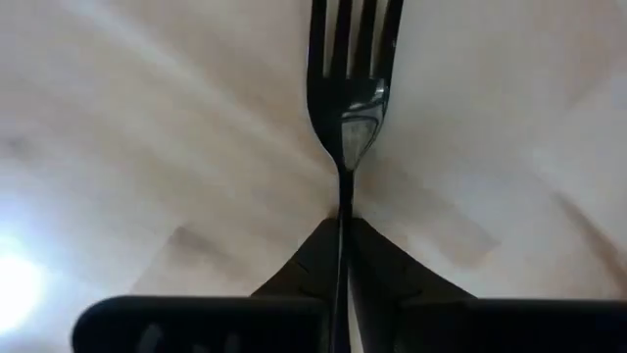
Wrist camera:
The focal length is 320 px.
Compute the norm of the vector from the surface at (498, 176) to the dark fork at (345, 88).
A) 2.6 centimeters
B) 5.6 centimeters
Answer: B
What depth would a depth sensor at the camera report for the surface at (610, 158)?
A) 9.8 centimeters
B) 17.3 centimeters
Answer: A
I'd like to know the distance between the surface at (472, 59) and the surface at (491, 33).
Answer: 0.7 centimeters
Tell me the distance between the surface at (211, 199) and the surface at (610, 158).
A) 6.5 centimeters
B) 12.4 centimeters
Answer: B
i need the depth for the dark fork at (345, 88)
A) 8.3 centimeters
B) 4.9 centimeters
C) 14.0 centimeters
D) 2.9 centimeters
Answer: A
